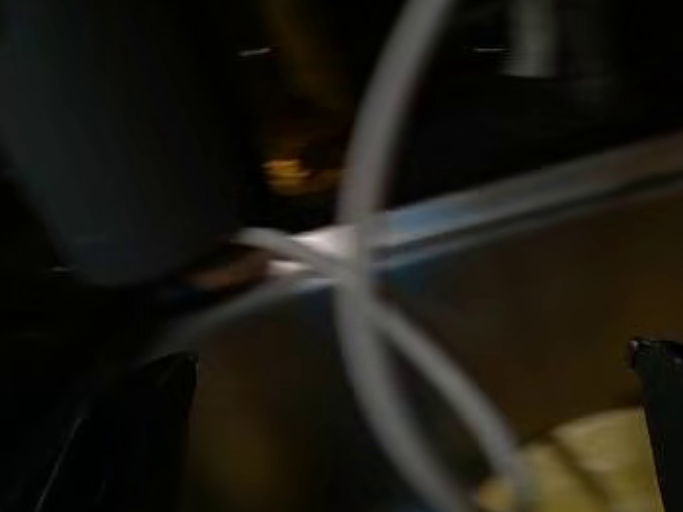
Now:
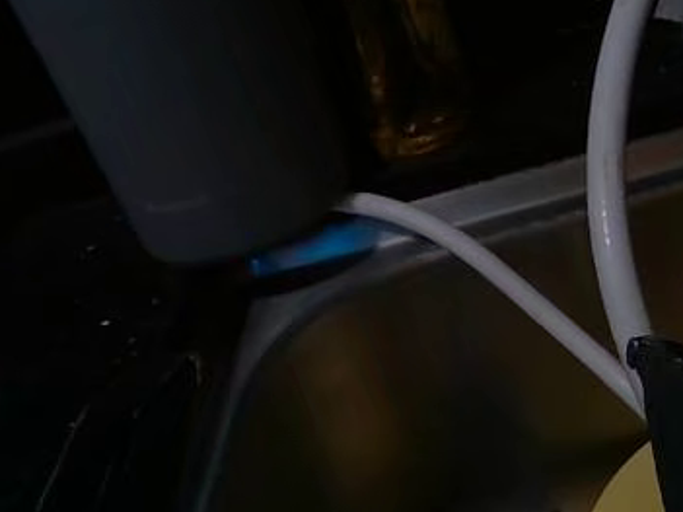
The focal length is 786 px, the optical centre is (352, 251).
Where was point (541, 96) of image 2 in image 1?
[429, 141]
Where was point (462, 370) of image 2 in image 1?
[344, 385]
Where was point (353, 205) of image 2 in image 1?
[242, 237]
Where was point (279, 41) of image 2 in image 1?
[169, 103]
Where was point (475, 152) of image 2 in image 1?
hidden
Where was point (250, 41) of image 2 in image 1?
[141, 104]
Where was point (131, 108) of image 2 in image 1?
[47, 159]
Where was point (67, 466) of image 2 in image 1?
on the gripper
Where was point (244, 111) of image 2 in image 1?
[139, 162]
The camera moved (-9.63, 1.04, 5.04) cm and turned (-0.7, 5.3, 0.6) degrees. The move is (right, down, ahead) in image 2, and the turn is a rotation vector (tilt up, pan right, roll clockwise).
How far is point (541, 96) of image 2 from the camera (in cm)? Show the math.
In image 1: (429, 141)
Lens distortion: small
Corrected for the turn = (429, 141) rotated by (0.7, -5.3, -0.6) degrees = (355, 131)
Shift in x = 355 - 541 = -186 px
Pixels from centre = 355 - 352 = 3 px
Depth = (focal length × move right - pixels from centre × move ahead) / shift = (786 × (-9.63) - 3 × 5.04) / (-186) = (-7569.18 - 15.12) / (-186) = -7584.3 / (-186) = 40.8 cm
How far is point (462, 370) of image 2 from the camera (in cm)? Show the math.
In image 1: (344, 385)
Lens distortion: small
Corrected for the turn = (344, 385) rotated by (0.7, -5.3, -0.6) degrees = (272, 376)
Shift in x = 272 - 462 = -190 px
Pixels from centre = 272 - 352 = -80 px
Depth = (focal length × move right - pixels from centre × move ahead) / shift = (786 × (-9.63) - (-80) × 5.04) / (-190) = (-7569.18 - (-403.2)) / (-190) = -7165.98 / (-190) = 37.7 cm
